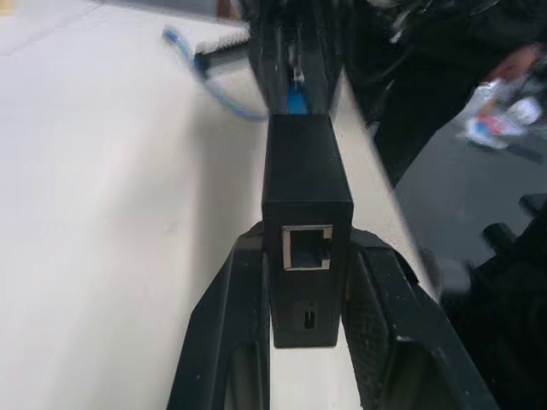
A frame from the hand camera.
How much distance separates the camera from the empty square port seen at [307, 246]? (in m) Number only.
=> 0.076
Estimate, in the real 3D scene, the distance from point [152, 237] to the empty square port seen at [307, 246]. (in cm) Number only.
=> 14.5
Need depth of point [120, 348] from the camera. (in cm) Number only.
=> 14.9
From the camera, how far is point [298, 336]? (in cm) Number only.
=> 9.3
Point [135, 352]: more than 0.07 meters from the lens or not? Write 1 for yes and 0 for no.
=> 1
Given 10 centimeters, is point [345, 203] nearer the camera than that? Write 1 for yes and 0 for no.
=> 1
